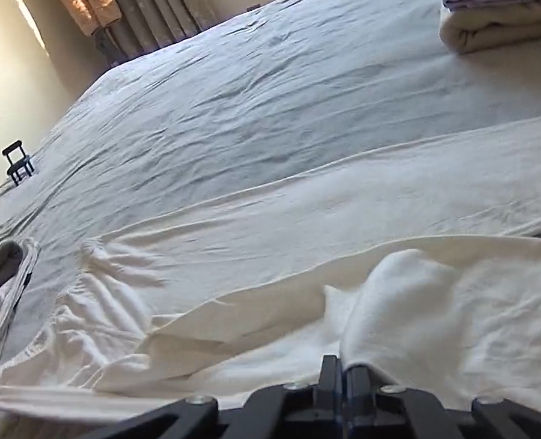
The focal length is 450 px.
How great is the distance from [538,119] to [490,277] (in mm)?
185

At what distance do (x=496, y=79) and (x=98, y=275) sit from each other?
0.476 meters

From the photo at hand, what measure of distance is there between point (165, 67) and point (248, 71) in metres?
0.657

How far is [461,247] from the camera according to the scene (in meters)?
0.256

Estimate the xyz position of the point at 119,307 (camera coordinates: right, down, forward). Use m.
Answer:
(-0.140, 0.077, 0.388)

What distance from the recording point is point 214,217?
43.3 centimetres

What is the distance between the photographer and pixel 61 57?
94.77 inches

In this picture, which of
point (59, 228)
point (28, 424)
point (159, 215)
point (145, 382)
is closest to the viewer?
point (145, 382)

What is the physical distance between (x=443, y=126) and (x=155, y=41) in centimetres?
262.2

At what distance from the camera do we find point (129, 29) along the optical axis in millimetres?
2586

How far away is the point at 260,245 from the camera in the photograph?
362 millimetres

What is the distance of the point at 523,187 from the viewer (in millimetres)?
272

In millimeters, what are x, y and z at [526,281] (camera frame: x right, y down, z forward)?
(141, 33, 217)

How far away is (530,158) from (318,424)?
0.288 meters

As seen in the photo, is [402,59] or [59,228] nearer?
[402,59]

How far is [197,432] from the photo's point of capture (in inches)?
3.02

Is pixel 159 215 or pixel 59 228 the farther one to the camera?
pixel 59 228

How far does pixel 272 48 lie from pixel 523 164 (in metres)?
0.714

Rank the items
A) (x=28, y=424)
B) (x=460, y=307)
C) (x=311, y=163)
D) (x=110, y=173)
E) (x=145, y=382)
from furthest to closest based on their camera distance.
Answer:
(x=110, y=173) → (x=311, y=163) → (x=28, y=424) → (x=145, y=382) → (x=460, y=307)

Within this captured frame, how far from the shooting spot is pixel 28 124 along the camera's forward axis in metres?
2.132

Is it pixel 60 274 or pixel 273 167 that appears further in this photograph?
pixel 60 274

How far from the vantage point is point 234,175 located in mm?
491

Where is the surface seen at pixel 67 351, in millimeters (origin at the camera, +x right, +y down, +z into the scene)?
(-190, 115, 368)
